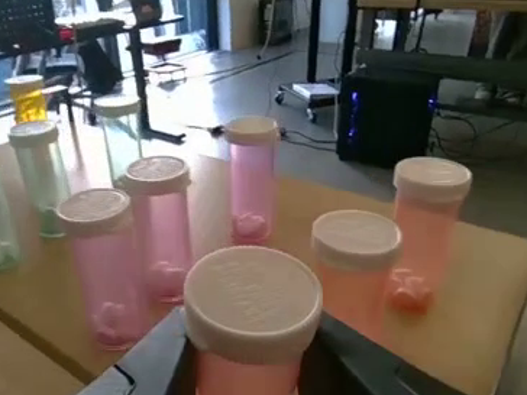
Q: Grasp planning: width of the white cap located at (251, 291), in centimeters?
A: About 2.5 cm
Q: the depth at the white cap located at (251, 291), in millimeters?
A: About 89 mm
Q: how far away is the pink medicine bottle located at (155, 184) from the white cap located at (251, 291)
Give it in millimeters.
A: About 99 mm
